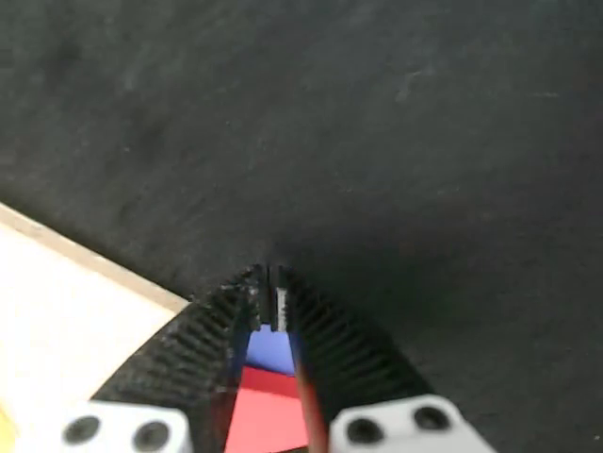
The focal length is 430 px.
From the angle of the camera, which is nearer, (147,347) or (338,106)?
(147,347)

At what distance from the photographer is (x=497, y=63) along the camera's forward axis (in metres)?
0.114

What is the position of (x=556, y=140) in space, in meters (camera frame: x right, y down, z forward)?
(0.074, -0.023, 0.122)

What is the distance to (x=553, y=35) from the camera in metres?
0.112

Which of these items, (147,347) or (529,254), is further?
(529,254)

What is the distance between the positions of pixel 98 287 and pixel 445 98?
0.115 meters

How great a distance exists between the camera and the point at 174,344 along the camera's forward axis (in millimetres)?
96

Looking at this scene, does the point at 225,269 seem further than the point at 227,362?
Yes

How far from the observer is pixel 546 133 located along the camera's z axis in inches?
4.76

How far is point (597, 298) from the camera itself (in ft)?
0.457

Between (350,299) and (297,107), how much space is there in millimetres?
62

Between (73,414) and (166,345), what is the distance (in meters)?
0.024

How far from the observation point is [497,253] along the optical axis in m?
0.133

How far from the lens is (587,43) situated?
113 mm

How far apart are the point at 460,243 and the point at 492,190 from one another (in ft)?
0.060

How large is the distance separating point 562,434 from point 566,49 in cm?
13.7

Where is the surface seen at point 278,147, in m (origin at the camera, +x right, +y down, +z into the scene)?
(-0.005, -0.020, 0.120)

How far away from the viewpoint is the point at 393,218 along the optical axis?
0.128 metres

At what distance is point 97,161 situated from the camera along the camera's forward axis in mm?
120

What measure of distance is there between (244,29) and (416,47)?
4.5 centimetres

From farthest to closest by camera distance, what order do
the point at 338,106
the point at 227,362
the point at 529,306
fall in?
the point at 529,306 → the point at 338,106 → the point at 227,362

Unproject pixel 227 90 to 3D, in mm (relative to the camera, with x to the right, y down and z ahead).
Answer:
(-18, -35, 114)

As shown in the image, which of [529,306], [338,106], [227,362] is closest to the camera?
[227,362]
